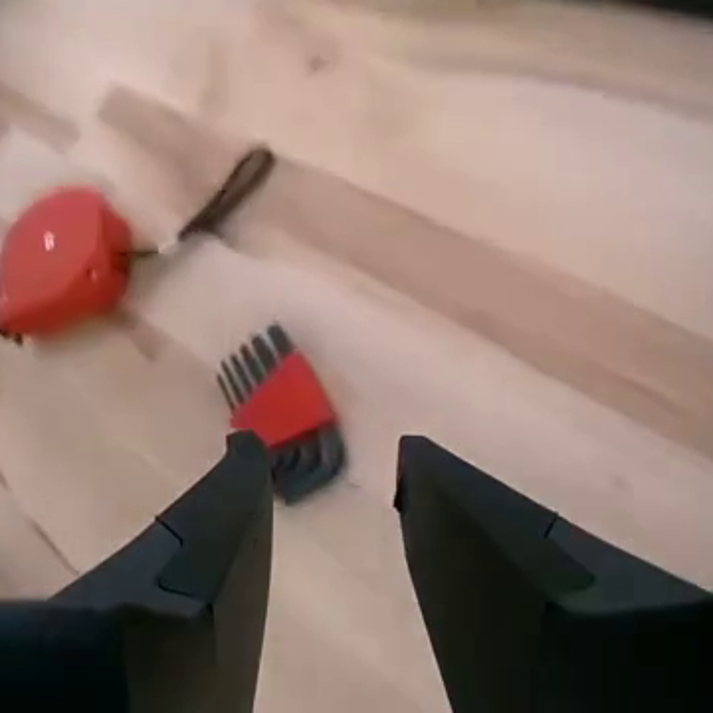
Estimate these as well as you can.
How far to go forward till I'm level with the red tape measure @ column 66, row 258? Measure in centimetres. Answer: 16.9 centimetres
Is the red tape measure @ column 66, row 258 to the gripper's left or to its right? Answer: left
